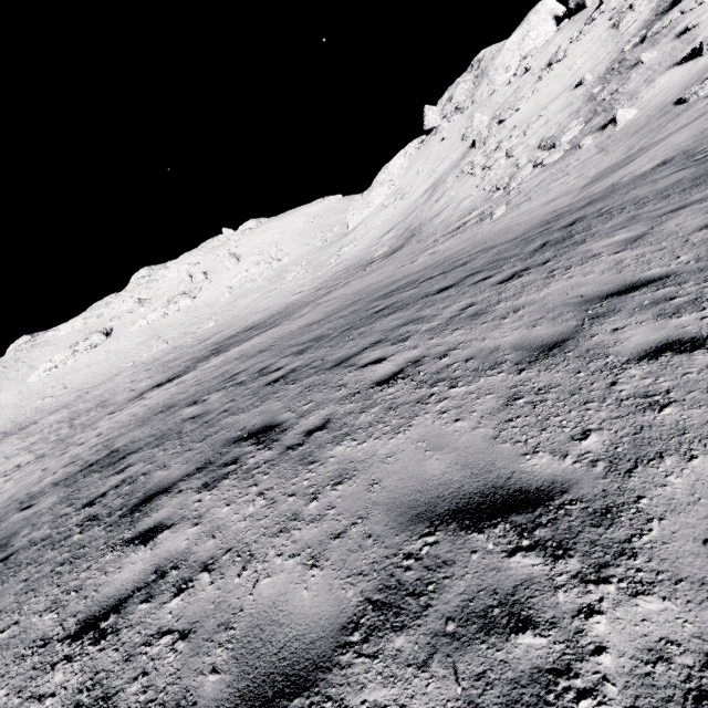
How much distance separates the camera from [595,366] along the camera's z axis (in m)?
3.45

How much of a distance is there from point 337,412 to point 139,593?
2.87 metres

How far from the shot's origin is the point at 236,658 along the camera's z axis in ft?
7.25

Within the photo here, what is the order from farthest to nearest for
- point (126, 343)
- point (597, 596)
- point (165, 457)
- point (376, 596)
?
point (126, 343), point (165, 457), point (376, 596), point (597, 596)

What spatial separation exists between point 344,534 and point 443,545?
83 centimetres

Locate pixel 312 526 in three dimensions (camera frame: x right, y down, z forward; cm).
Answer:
(-36, 148, 305)

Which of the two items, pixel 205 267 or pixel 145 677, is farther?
pixel 205 267

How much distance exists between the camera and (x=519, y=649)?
1.64 metres

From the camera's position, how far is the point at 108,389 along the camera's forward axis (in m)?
39.4

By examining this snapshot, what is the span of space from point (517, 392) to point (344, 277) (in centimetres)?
3012

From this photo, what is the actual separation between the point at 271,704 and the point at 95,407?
37.8 metres

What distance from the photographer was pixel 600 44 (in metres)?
26.1

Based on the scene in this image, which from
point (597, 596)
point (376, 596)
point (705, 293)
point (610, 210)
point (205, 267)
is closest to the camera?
point (597, 596)

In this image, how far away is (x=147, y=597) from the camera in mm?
3115

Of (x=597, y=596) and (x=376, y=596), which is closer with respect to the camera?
(x=597, y=596)

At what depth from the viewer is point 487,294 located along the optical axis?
24.1 feet

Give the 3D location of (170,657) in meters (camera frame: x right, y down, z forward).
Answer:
(-1.26, 2.09, 2.43)

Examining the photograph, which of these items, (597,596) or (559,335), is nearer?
(597,596)

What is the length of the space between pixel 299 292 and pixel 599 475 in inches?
1518

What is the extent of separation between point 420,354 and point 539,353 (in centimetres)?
197

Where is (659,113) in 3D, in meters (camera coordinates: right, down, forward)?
(13.40, -10.54, 15.51)

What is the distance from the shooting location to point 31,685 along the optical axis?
2770mm

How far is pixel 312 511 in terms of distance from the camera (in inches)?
127
